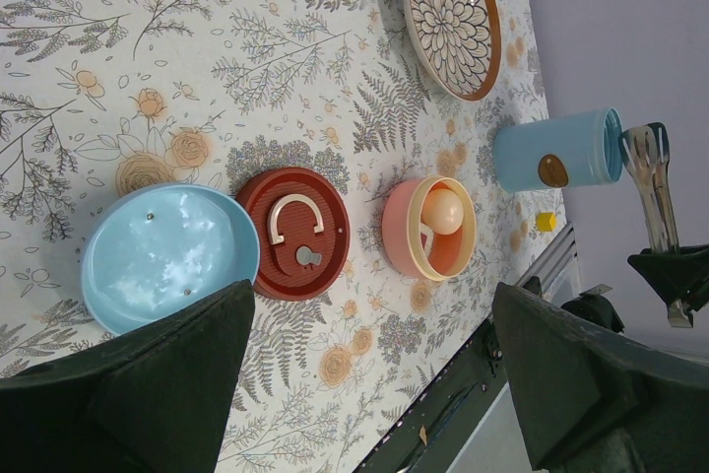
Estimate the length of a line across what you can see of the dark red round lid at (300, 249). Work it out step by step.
Physical size: about 11.3 cm
Edge pixels: (283, 168), (310, 297)
Size in the image = sqrt((310 - 283)^2 + (297 - 168)^2) = 132 px
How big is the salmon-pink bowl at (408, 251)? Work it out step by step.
Physical size: about 10.8 cm
Edge pixels: (429, 176), (429, 279)
Size in the image = 279 - 176 = 103 px
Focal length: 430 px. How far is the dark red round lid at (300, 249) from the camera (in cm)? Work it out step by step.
Distance from the camera = focal length * physical size / size in the image = 430 * 11.3 / 132 = 36.8 cm
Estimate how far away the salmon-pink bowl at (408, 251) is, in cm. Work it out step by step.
Distance from the camera = focal length * physical size / size in the image = 430 * 10.8 / 103 = 45.1 cm
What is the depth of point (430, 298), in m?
0.531
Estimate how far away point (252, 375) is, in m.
0.351
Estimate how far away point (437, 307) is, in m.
0.540
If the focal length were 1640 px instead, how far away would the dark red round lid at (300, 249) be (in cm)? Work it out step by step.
Distance from the camera = focal length * physical size / size in the image = 1640 * 11.3 / 132 = 140.4 cm
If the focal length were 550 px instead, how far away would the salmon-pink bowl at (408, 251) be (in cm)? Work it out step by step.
Distance from the camera = focal length * physical size / size in the image = 550 * 10.8 / 103 = 57.7 cm
